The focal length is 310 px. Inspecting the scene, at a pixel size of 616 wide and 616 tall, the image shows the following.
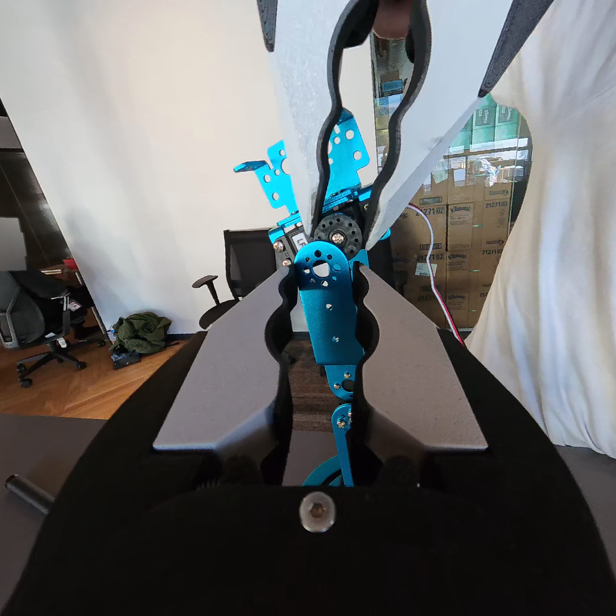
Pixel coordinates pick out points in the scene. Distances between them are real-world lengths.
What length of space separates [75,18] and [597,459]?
10.710ft

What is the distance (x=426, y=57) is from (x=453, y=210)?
2.378 meters

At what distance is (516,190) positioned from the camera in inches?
78.43

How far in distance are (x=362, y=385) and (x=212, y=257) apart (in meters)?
2.743

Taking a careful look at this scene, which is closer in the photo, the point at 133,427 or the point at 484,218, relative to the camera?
the point at 133,427

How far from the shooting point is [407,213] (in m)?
2.221

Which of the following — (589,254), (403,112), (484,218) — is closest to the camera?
(403,112)

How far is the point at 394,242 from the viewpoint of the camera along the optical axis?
2347mm

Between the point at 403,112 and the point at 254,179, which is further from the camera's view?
the point at 254,179

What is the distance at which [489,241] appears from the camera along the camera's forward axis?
217.9cm

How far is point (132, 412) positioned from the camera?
74mm

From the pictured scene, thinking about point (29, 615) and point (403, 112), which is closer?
point (29, 615)

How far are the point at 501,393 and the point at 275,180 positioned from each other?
0.443ft

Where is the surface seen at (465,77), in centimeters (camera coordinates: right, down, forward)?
(4.9, -7.1, 9.0)

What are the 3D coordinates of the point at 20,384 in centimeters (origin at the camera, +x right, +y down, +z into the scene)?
(-245.6, 65.1, 286.3)

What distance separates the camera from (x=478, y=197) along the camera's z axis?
6.785ft

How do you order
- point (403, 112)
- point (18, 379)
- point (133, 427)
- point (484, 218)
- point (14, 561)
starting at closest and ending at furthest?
1. point (133, 427)
2. point (403, 112)
3. point (14, 561)
4. point (484, 218)
5. point (18, 379)

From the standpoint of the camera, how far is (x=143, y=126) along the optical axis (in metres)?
2.292

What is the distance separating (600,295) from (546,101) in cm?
17.9

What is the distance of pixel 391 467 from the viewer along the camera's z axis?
6.0cm

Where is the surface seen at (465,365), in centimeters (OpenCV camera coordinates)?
(4.2, 1.5, 8.0)

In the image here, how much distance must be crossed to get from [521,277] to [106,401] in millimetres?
2790

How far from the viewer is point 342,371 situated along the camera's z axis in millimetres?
162
